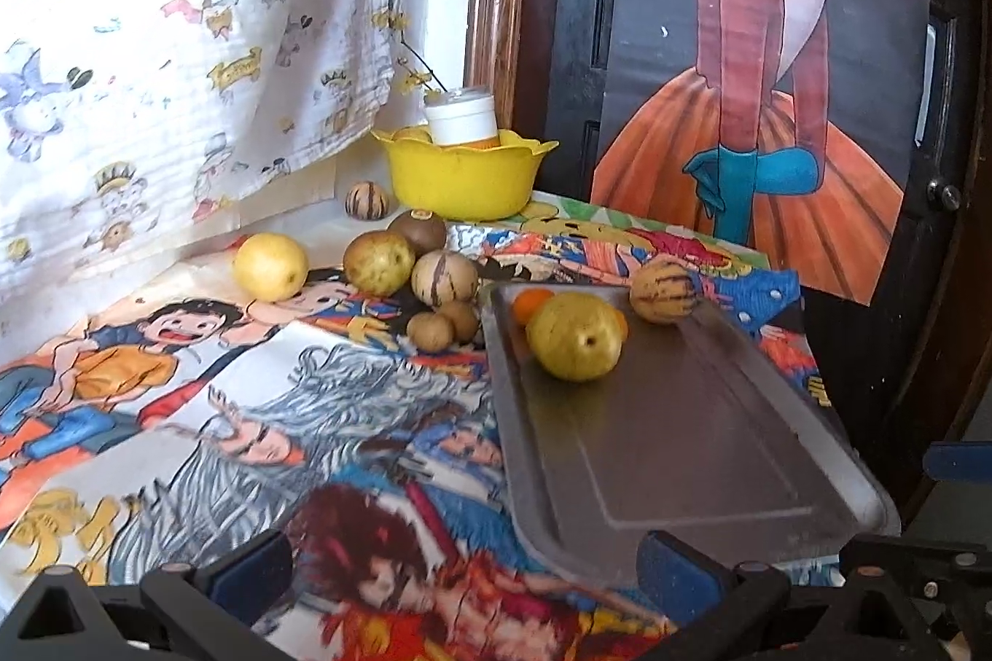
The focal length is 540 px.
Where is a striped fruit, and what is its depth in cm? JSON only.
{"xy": [664, 294], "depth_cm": 38.0}
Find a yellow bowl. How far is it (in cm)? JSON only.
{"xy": [461, 182], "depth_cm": 56.1}
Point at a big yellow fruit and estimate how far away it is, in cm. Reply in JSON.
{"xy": [575, 334], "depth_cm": 29.4}
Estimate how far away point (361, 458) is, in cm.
24.5
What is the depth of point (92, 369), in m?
0.291
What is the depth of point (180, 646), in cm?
7.3
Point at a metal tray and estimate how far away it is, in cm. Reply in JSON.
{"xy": [697, 442], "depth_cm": 28.0}
